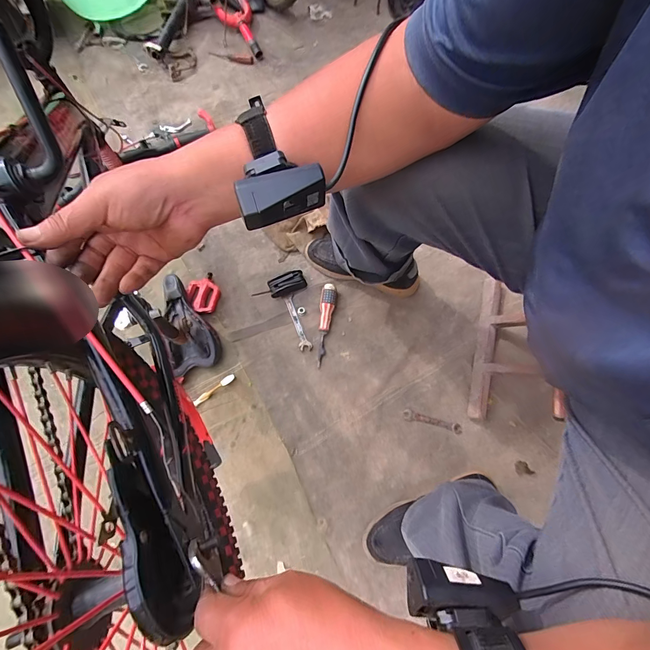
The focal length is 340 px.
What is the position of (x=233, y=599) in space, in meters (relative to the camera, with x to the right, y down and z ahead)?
(-0.060, 0.182, 0.226)

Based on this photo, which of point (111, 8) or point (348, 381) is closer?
point (348, 381)

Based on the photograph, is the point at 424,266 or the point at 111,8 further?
the point at 111,8

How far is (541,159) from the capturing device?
338 millimetres

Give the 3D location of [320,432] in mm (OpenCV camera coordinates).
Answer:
(-10, 225, 709)

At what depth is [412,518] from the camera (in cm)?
57.5

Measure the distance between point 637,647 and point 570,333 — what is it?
7.30 inches

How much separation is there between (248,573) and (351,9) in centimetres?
149.8

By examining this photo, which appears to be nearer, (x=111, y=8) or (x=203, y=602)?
(x=203, y=602)

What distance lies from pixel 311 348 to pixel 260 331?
12.4 cm

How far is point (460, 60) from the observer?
228 millimetres

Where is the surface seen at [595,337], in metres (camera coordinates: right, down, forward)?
(0.190, 0.009, 0.240)

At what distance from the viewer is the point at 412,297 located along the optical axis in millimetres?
804

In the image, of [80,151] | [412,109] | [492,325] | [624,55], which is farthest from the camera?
[492,325]

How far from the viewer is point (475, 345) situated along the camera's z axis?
0.759 meters

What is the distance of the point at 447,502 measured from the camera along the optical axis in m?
0.529

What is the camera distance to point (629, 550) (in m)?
0.260

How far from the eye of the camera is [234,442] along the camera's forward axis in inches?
27.94

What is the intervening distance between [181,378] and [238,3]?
44.82 inches

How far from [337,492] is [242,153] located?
63.0cm

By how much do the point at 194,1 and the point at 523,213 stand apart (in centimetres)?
127.0

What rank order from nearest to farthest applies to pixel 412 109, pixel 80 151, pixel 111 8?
pixel 412 109, pixel 80 151, pixel 111 8

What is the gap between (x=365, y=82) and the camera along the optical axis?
25.8 cm
